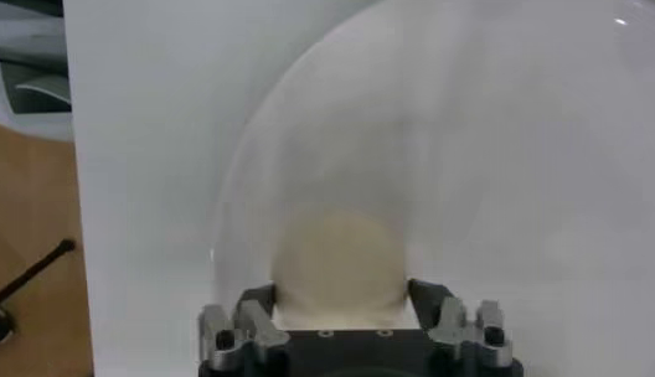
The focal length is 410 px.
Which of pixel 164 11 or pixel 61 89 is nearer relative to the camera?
pixel 164 11

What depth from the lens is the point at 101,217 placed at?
0.811 ft

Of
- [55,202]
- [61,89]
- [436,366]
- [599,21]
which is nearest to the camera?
[436,366]

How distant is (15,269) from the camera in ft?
3.361

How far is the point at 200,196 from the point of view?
0.802ft

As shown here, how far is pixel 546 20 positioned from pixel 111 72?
9.54 inches

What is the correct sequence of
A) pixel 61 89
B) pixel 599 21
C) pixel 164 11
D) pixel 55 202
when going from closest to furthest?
pixel 599 21 < pixel 164 11 < pixel 61 89 < pixel 55 202

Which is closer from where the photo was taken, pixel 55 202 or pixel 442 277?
pixel 442 277

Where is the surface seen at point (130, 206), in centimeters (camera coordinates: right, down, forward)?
(-11.9, 1.1, 24.6)

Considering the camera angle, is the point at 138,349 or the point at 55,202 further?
the point at 55,202

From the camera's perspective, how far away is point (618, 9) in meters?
0.209

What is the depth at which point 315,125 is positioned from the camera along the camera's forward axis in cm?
22.4

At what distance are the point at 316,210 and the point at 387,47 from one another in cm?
9.6

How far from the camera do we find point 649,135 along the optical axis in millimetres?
225

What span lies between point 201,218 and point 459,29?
17.9 centimetres

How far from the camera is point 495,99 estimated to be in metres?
0.227

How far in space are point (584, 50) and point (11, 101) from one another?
90.6 centimetres

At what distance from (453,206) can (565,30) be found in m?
0.109

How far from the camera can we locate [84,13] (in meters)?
0.236

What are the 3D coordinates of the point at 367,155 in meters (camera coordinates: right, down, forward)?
(0.023, -0.018, 0.233)

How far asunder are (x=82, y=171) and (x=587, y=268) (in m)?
0.306

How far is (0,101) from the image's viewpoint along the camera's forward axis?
2.483 ft

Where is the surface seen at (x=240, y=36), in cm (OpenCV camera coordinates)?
(-5.0, -8.7, 23.5)
